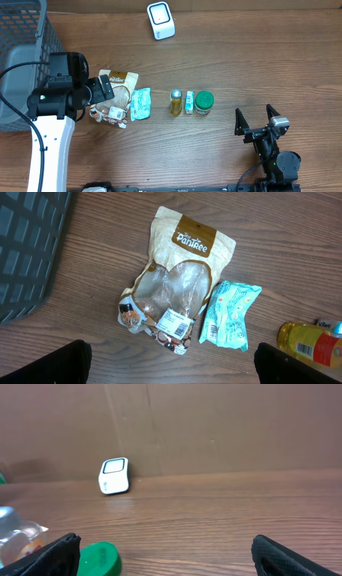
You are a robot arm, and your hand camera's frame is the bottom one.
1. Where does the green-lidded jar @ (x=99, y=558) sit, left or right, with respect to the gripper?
Left, that's it.
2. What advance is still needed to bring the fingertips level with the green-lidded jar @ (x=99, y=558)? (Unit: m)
Still 0.088 meters.
